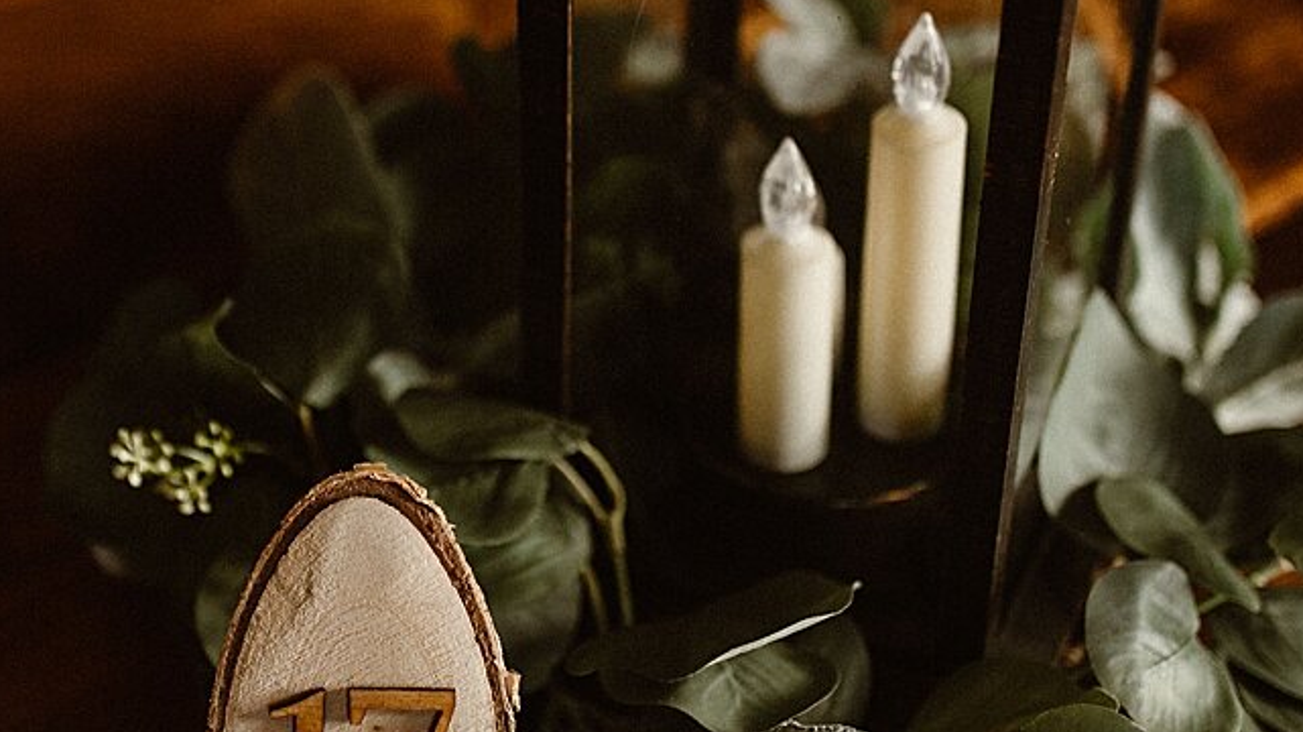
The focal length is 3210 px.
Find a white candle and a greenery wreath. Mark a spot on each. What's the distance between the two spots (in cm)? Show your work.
White candle: at (913, 249), depth ≈ 79.0 cm
Greenery wreath: at (767, 684), depth ≈ 77.6 cm
Gap in the image plane ≈ 11.2 cm
Depth gap = 79.0 - 77.6 = 1.4 cm
Straight-line distance = √(gap in the image plane² + depth gap²) = √(11.2² + 1.4²) = 11.3 cm
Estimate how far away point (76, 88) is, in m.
1.141
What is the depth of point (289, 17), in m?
1.170
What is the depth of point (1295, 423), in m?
0.889
